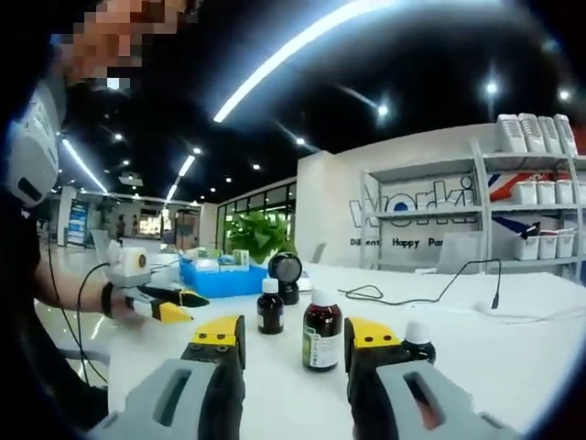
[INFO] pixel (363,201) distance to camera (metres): 2.3
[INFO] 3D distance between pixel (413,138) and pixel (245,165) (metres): 3.6
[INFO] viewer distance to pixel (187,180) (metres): 5.0
